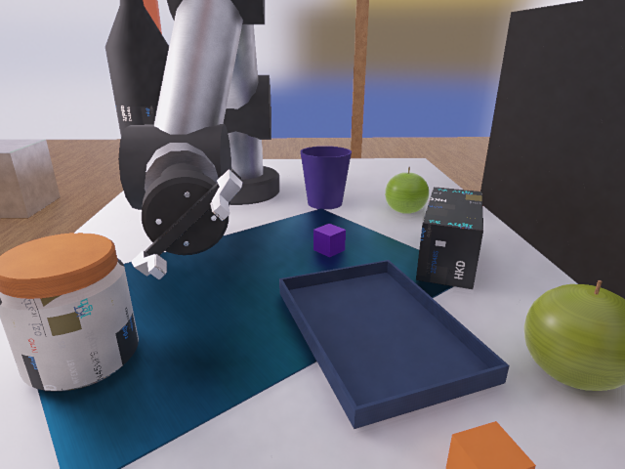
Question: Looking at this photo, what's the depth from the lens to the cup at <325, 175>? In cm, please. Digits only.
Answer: 63.4

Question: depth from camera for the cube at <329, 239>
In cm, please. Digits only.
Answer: 50.0

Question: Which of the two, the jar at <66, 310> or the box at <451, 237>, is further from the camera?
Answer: box

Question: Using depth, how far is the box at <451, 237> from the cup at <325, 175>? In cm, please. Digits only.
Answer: 25.6

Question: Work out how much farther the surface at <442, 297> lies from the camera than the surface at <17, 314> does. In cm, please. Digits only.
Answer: 15.5

